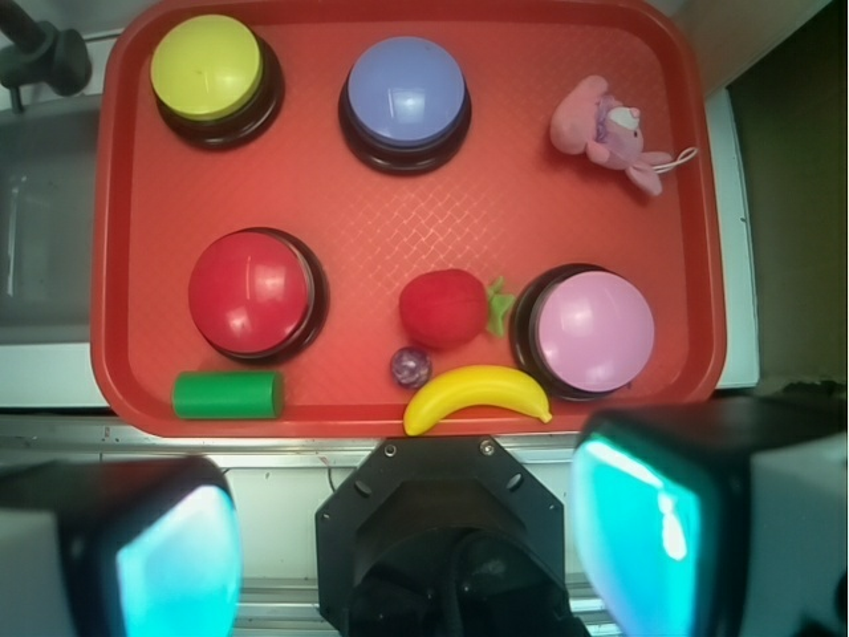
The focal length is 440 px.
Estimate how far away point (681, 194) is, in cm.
28.5
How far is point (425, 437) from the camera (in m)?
0.262
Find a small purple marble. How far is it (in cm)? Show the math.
Pixel: (409, 368)
Opposite edges: (395, 382), (425, 353)
Apparent size = sqrt((425 - 395)^2 + (382 - 353)^2) = 42 px
True size: about 2.4 cm
Depth = focal length * true size / apparent size = 440 * 2.4 / 42 = 25.1 cm
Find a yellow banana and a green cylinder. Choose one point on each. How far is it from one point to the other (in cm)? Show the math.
Yellow banana: pixel (478, 396), depth: about 25.5 cm
Green cylinder: pixel (228, 393), depth: about 25.1 cm
Difference across the image: about 14.4 cm
Depth difference = 25.5 - 25.1 = 0.4 cm
Total distance = sqrt(difference across the image^2 + depth difference^2) = sqrt(14.4^2 + 0.4^2) = 14.4 cm
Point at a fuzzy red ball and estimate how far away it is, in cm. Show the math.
Pixel: (445, 305)
Opposite edges: (399, 310), (487, 310)
Apparent size = 487 - 399 = 88 px
True size: about 5.0 cm
Depth = focal length * true size / apparent size = 440 * 5.0 / 88 = 25.0 cm
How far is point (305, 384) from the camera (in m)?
0.278
